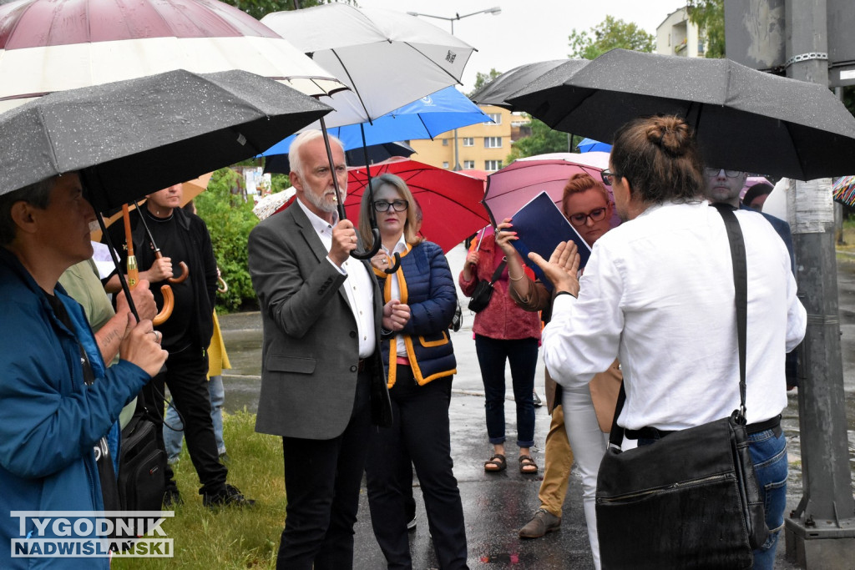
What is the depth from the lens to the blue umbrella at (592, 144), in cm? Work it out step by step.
Edge pixels: (576, 145), (612, 146)
Real size parallel to the image plane ≈ 36.2 cm
Apparent size = √((612 - 576)² + (146 - 145)²) = 36 px
Focal length ≈ 850 px
Distance = focal length · real size / apparent size = 850 · 36.2 / 36 = 854.7 cm
